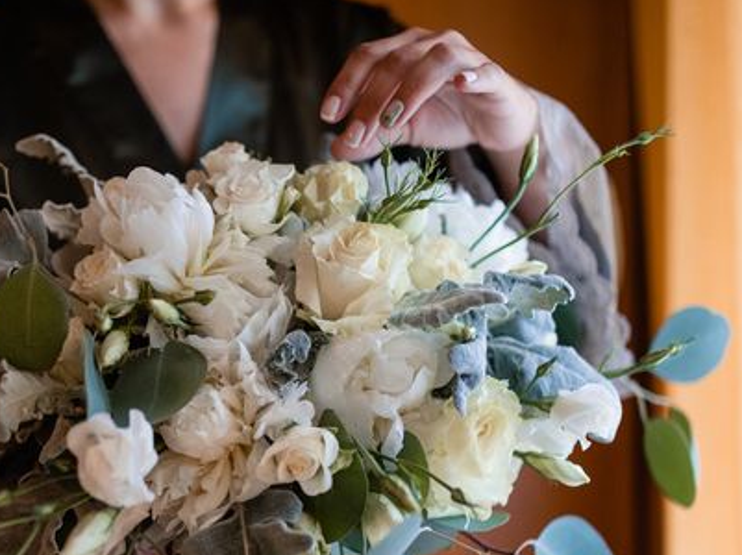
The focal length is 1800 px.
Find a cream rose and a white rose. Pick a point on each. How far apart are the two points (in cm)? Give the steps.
Cream rose: pixel (470, 448), depth ≈ 101.2 cm
White rose: pixel (380, 380), depth ≈ 101.1 cm
Offset across the image ≈ 6.4 cm
Depth offset = 101.2 − 101.1 = 0.1 cm
Total distance = √(offset across the image² + depth offset²) = √(6.4² + 0.1²) = 6.4 cm
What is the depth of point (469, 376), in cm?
100.1
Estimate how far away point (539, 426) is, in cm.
105.1
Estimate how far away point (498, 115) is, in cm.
119.2
